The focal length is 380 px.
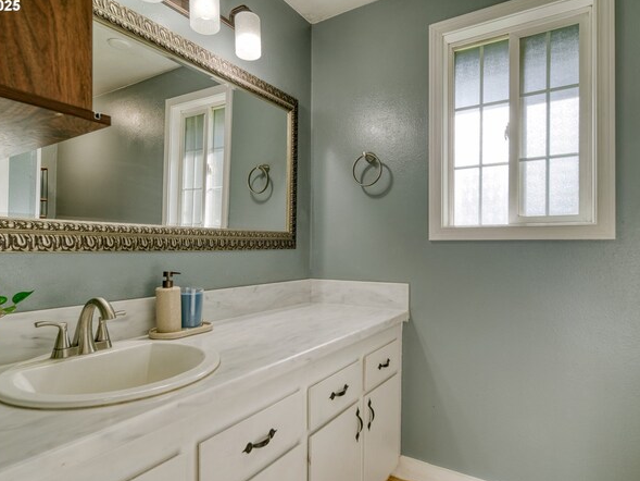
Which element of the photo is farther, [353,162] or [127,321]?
[353,162]

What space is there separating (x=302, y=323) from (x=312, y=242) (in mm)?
809

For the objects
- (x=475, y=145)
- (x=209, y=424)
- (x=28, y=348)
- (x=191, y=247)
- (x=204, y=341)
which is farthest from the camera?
(x=475, y=145)

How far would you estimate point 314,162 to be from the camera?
2.33 metres

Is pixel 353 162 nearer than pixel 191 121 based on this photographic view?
No

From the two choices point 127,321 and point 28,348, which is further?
point 127,321

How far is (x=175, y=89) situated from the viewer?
1489 mm

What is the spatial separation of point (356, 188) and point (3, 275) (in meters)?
1.61

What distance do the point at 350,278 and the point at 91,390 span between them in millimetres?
1411

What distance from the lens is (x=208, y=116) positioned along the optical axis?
1.64m

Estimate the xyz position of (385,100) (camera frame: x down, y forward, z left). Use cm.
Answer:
(-77, 208, -36)

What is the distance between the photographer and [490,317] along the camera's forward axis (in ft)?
5.87

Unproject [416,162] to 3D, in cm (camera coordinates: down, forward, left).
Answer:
(-41, 198, -51)

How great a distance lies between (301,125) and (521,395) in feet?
5.93

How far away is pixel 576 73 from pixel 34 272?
7.37 feet

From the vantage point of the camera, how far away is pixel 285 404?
1.11m

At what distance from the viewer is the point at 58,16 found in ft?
2.31

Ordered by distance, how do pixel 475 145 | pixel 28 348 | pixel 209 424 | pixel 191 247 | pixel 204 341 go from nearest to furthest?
pixel 209 424 → pixel 28 348 → pixel 204 341 → pixel 191 247 → pixel 475 145

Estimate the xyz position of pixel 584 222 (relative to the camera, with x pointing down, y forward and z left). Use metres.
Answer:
(-0.08, 1.65, -1.15)

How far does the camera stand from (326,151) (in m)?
2.28

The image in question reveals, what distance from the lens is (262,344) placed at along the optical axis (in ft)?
4.07

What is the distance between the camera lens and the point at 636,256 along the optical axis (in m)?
1.51

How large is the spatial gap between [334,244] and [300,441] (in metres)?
1.23
